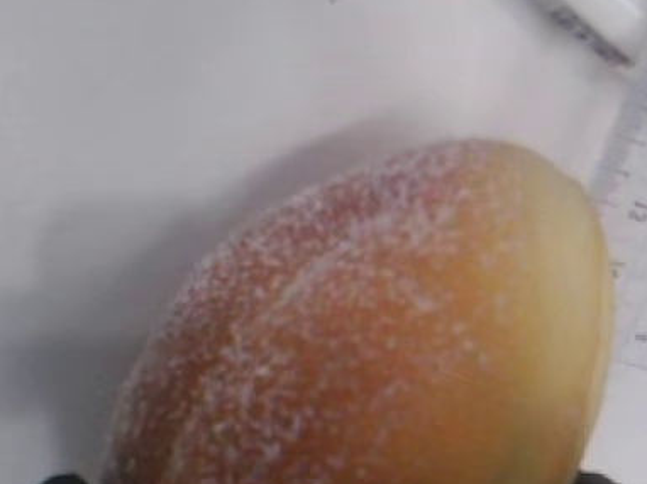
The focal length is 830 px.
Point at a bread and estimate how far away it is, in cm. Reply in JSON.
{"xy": [356, 410], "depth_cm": 9.1}
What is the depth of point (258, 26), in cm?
12.2
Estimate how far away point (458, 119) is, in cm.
13.2
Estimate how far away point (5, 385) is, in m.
0.14
